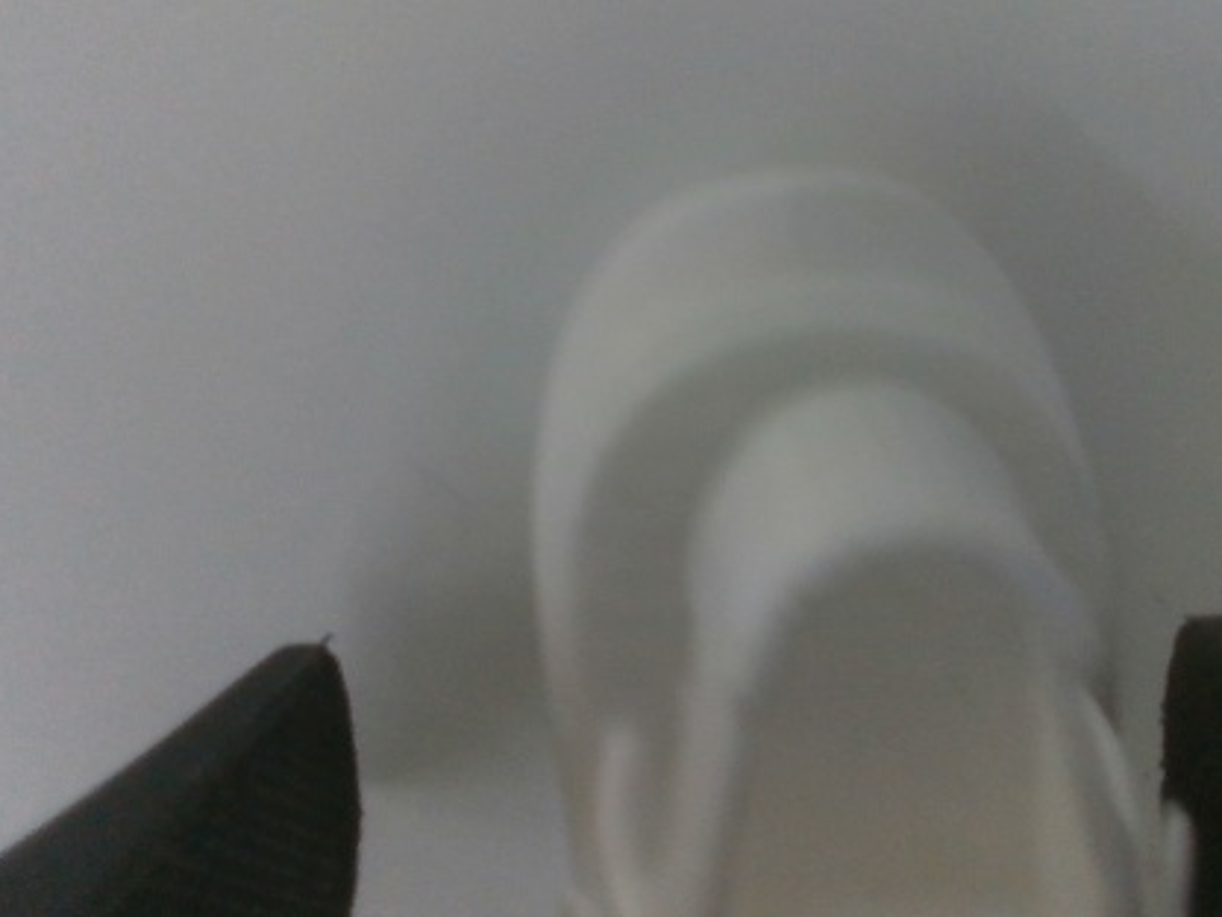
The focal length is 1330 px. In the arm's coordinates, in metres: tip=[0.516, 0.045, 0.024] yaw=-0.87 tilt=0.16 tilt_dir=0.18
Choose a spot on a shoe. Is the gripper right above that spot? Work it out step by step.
Shoe: pixel (821, 598)
Where the gripper would land: (771, 708)
Gap right in the picture ≈ 0.004 m
Gap up in the picture ≈ 0.010 m
Picture right, in the arm's axes = (cos(yaw), sin(yaw)) = (cos(-0.87), sin(-0.87)) = (0.645, -0.764)
Picture up, in the arm's axes = (-sin(yaw), cos(yaw)) = (0.764, 0.645)
Move = gap right × picture right + gap up × picture up = 0.004 × (0.645, -0.764) + 0.010 × (0.764, 0.645) = (0.010, 0.003) m
New position = tip + move = (0.516, 0.045) + (0.010, 0.003) = (0.526, 0.048) m
Distance to move = √(0.010² + 0.003²) = 0.010 m
Lined up (within 0.02 m)? 0.010 < 0.02, so yes
